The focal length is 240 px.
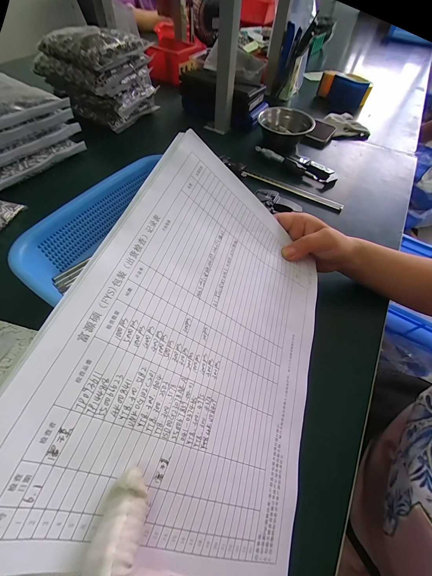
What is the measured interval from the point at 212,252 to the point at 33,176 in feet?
1.493

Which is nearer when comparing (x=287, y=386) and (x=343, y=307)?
(x=287, y=386)

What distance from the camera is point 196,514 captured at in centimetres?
14.3

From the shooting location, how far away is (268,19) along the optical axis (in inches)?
34.04

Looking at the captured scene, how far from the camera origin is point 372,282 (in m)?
0.323

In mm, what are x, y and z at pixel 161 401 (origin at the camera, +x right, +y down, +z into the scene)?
(-34, 71, 148)

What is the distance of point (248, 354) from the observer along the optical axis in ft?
0.668

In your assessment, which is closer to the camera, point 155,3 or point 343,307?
point 343,307

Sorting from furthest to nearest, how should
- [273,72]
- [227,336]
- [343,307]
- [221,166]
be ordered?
[273,72]
[343,307]
[221,166]
[227,336]

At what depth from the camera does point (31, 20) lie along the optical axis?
1.131 meters

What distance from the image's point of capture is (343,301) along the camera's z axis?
0.359m

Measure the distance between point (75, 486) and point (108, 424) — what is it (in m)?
0.029

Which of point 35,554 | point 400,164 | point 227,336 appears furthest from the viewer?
point 400,164

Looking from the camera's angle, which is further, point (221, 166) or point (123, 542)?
point (221, 166)

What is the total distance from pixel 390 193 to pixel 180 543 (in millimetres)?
613

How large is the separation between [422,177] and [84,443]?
6.705 ft

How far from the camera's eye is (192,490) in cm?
14.5

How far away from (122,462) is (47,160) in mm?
539

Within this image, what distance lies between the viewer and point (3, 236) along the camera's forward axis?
384 mm

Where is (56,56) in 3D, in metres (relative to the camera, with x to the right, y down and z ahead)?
(-0.325, -0.472, 0.483)

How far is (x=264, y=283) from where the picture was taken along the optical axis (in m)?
0.245

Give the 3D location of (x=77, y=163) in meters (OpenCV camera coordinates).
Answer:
(-0.294, -0.263, 0.500)

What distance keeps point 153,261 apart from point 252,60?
705mm
